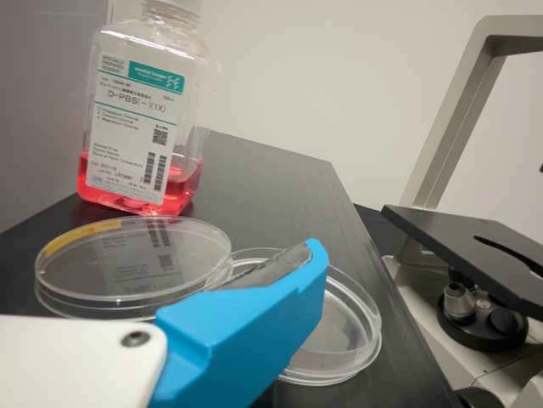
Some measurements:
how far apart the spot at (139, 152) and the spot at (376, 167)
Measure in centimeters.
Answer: Approx. 88.5 centimeters.
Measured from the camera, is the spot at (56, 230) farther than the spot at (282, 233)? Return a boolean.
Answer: False
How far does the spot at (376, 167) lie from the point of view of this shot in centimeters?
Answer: Approx. 104.7 centimeters.
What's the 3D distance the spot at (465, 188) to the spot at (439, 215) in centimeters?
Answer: Approx. 71.1 centimeters.
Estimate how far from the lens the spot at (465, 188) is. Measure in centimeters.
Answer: Approx. 102.4 centimeters.
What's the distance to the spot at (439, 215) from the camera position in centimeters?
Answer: Approx. 40.6 centimeters.
